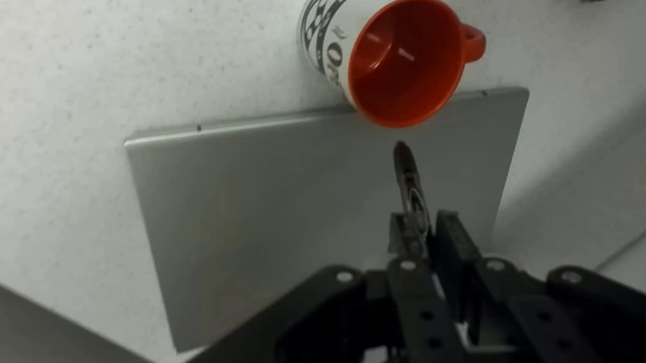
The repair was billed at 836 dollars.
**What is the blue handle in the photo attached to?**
The mug, but its handle is orange-red, not blue

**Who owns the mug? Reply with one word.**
Unknown

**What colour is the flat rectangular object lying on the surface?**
Silver-grey

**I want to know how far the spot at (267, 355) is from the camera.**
The scene depth at the spot at (267, 355) is 92 mm.

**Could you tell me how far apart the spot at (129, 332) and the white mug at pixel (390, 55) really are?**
The vector from the spot at (129, 332) to the white mug at pixel (390, 55) has a length of 338 mm.

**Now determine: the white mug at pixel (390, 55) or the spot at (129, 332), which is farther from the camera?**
Between the white mug at pixel (390, 55) and the spot at (129, 332), the object deeper in the scene is the spot at (129, 332).

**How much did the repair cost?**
836 dollars

